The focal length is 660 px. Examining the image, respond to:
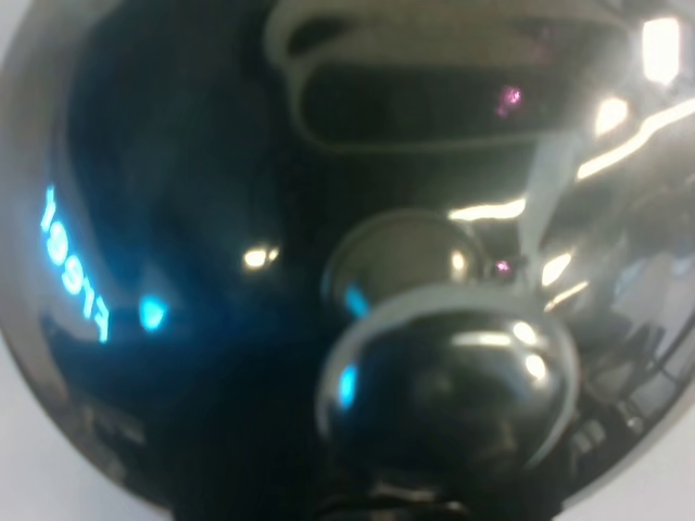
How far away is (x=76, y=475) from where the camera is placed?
0.24 metres

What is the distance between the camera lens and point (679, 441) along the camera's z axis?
0.22 meters

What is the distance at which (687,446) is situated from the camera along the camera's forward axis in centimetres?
22.1

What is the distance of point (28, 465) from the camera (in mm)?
247
